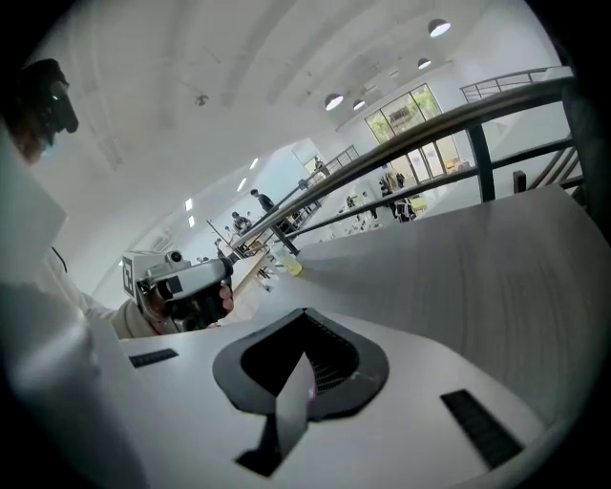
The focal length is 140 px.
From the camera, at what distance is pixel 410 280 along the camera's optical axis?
11.48 inches

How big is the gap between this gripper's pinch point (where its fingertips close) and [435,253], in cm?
37.1

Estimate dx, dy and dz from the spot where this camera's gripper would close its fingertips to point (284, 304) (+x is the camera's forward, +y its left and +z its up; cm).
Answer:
(43.7, 8.7, -21.7)

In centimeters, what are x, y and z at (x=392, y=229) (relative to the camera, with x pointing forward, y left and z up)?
(47.4, -30.4, 2.7)

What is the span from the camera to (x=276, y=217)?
1.087 m

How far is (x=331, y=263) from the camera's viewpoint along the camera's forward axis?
1.876 feet

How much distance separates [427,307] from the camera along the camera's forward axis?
0.219 metres

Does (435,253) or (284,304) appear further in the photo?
(284,304)

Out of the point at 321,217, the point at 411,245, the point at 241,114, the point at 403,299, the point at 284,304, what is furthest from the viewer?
the point at 321,217

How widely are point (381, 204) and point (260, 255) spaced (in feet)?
4.041

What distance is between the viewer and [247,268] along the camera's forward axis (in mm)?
1359

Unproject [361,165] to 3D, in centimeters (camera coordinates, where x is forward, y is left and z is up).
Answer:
(54.2, -22.0, 29.7)

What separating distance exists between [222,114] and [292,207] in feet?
10.135

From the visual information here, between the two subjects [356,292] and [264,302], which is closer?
[356,292]

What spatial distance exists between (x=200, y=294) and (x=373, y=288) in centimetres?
37.2

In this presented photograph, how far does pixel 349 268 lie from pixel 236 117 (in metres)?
3.767

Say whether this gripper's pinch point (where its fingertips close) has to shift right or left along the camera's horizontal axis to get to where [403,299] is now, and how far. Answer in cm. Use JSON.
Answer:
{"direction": "right", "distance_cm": 21.6}

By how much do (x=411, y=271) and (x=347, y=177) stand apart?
0.476 meters

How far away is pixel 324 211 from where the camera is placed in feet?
13.886

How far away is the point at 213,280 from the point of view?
0.432 ft

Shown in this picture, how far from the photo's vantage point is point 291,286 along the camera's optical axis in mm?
627

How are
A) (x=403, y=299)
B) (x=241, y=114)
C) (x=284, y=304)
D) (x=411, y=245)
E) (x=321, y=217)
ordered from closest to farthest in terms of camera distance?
(x=403, y=299)
(x=411, y=245)
(x=284, y=304)
(x=241, y=114)
(x=321, y=217)

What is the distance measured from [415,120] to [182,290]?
732.6 cm

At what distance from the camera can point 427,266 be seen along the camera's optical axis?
0.923 ft

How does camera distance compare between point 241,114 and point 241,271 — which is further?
point 241,114

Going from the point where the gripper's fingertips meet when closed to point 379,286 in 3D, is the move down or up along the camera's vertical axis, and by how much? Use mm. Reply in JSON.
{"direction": "down", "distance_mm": 75}

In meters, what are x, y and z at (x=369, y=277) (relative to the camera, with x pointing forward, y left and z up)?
(0.386, -0.177, -0.116)
